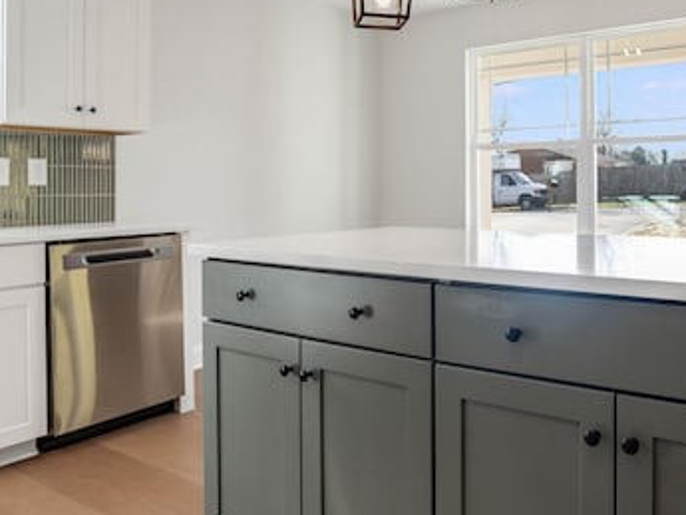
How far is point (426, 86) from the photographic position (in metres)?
5.21

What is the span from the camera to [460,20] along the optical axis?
4969 millimetres

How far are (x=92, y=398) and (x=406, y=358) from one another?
2.01 metres

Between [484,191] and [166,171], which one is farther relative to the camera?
[484,191]

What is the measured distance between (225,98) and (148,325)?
66.2 inches

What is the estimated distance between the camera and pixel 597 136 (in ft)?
14.6

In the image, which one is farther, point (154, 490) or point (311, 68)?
point (311, 68)

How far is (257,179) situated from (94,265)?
1704mm

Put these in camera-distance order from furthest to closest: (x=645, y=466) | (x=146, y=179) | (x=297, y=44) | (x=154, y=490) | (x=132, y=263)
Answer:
(x=297, y=44), (x=146, y=179), (x=132, y=263), (x=154, y=490), (x=645, y=466)

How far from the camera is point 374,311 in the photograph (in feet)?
5.22

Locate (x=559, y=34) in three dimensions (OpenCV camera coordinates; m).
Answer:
(1.45, -1.49, 4.49)

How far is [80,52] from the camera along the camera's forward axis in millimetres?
3324

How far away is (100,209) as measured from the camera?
377 cm

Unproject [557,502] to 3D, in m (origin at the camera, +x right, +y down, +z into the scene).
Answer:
(0.41, 0.47, 1.31)

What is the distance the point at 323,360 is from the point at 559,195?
3.44 meters

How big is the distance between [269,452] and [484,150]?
12.0 ft

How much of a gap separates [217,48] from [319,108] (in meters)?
0.95

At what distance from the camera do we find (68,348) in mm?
3017

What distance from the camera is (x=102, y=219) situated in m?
3.79

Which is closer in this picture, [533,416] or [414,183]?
[533,416]

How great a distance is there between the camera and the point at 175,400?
11.6ft

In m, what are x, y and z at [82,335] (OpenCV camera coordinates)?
(-1.07, 0.32, 3.06)

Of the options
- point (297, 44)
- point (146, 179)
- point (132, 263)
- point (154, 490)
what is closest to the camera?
point (154, 490)
